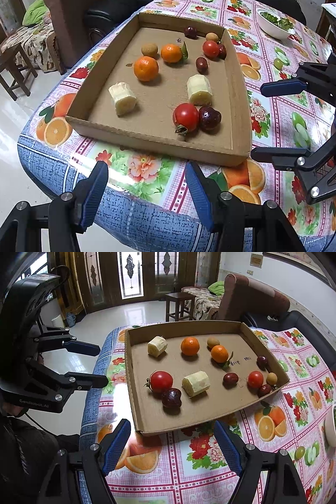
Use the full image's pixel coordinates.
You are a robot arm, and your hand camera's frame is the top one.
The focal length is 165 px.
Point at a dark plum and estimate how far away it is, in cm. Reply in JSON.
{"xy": [209, 118], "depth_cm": 18.0}
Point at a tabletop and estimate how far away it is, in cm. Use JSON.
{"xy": [144, 173], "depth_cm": 16.9}
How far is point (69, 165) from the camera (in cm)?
17.5
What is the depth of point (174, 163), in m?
0.175
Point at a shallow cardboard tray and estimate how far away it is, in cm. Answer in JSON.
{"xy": [154, 137], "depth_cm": 15.3}
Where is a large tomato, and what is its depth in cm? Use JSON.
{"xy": [186, 117], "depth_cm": 17.3}
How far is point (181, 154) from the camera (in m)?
0.164
